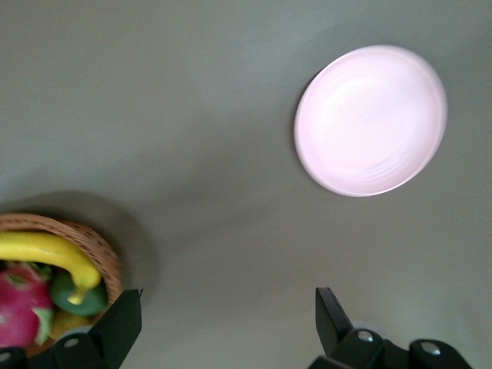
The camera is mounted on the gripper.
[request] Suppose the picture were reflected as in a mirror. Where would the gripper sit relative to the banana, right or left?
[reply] Left
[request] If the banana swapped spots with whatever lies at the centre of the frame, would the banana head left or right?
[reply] Right
